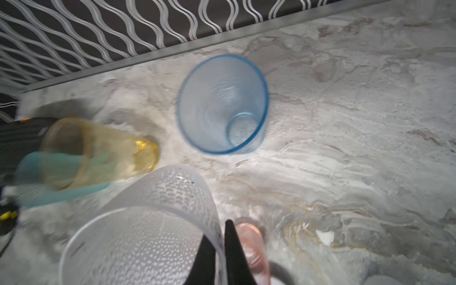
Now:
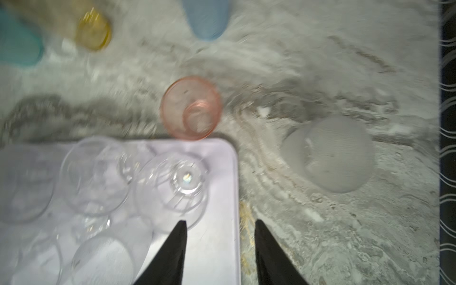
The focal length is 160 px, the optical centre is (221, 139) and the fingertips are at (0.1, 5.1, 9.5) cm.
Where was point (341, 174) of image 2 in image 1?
out of view
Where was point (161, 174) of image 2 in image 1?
out of view
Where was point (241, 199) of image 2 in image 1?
out of view
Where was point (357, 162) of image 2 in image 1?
out of view
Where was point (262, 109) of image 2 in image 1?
[324, 234]
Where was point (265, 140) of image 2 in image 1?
[333, 278]
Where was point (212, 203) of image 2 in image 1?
out of view
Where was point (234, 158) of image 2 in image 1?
out of view
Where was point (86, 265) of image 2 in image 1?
out of view
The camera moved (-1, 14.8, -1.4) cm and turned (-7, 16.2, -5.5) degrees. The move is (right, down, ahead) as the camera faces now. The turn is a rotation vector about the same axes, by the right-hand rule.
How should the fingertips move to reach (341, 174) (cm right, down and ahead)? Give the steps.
In image 1: out of view, so can't triangulate
Depth by eye ≈ 16.8 cm
Right of the camera ≈ 12.6 cm
Down from the camera ≈ 3.4 cm
From the fingertips = (right, down, depth) − fingertips = (12.6, 3.4, 16.8) − (0.1, 5.1, 9.5) = (12.5, -1.7, 7.3) cm
If I closed now, would that point be between the fingertips? no
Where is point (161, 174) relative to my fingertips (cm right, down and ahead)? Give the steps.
In image 1: out of view, so can't triangulate
Depth by eye ≈ 26.4 cm
Right of the camera ≈ -9.9 cm
Down from the camera ≈ 5.3 cm
From the fingertips = (right, down, depth) − fingertips = (-9.9, 5.3, 26.4) − (0.1, 5.1, 9.5) = (-10.0, 0.2, 16.9) cm
If I closed now, would that point be between the fingertips? no
